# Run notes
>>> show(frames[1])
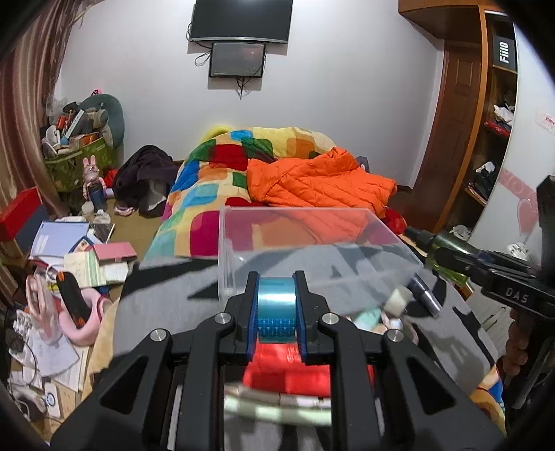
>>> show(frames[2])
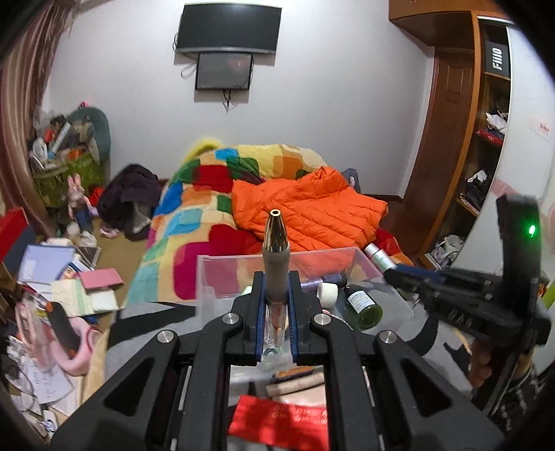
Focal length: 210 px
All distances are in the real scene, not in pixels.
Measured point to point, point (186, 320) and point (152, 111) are 163.4 centimeters apart.
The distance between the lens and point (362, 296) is 27.9 centimeters.
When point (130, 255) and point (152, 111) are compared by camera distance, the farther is point (152, 111).
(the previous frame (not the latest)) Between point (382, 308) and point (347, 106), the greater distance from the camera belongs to point (347, 106).
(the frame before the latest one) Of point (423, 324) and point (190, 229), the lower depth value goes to point (423, 324).
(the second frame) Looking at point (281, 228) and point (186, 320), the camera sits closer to point (281, 228).
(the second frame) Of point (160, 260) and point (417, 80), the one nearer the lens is point (160, 260).
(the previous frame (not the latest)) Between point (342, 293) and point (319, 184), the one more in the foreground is point (342, 293).
